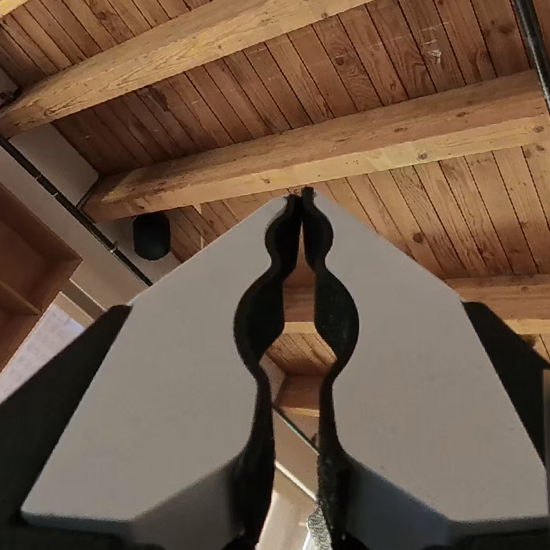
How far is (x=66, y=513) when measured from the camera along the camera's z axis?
6.8cm

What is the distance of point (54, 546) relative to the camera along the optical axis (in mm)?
65

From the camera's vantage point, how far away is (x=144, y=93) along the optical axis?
3.056m

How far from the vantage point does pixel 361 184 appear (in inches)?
117.01

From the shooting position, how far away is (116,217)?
361.0 centimetres

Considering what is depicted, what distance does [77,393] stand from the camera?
8.3cm

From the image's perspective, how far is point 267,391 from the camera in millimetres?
82
